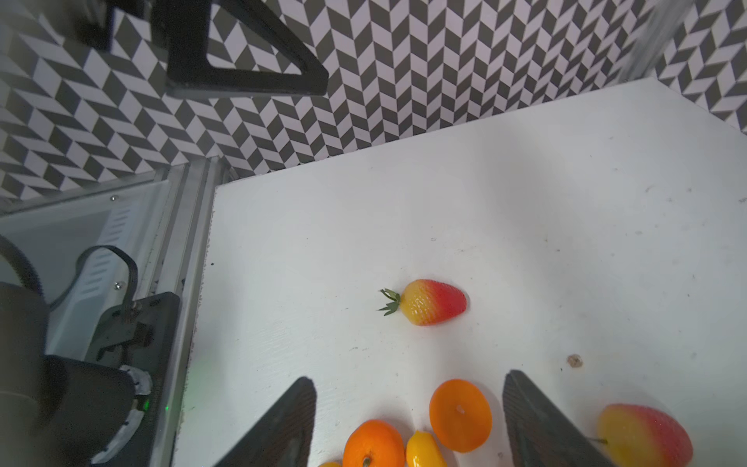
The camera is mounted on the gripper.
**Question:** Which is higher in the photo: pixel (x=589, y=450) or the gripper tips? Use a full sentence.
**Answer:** In the photo, the gripper tips appear higher than pixel (x=589, y=450).

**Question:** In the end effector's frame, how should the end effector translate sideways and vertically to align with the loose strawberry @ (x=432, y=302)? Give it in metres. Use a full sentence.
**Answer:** The in-plane displacement from the gripper axis to the loose strawberry @ (x=432, y=302) amounts to 0.042 metres to the right and 0.066 metres down.

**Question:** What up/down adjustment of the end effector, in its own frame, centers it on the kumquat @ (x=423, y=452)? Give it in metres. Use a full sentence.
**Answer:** The TCP, moving up or down in the gripper frame to center on the kumquat @ (x=423, y=452), needs to go 0.115 metres down.

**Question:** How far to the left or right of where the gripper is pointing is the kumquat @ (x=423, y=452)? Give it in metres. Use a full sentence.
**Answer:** To be in line with the kumquat @ (x=423, y=452), the fingertips should slide 0.025 metres to the right.

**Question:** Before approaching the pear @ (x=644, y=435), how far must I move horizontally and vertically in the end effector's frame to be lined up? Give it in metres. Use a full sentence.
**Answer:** The sideways and vertical offset from the gripper's axis to the pear @ (x=644, y=435) is 0.170 metres to the right and 0.098 metres down.

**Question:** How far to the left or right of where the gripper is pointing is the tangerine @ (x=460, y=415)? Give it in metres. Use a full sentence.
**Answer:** To be in line with the tangerine @ (x=460, y=415), the fingertips should slide 0.055 metres to the right.

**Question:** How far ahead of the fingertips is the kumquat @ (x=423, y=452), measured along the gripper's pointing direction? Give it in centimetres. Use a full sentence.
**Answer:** The forward offset of the kumquat @ (x=423, y=452) from the gripper's fingertips along the tool axis is 3.7 centimetres.

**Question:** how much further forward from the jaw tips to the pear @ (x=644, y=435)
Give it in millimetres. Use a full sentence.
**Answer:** The approach-axis offset between the TCP and the pear @ (x=644, y=435) is 39 millimetres.

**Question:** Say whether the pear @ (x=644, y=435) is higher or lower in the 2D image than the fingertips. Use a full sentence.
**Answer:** In the 2D image, the pear @ (x=644, y=435) appears lower than the fingertips.

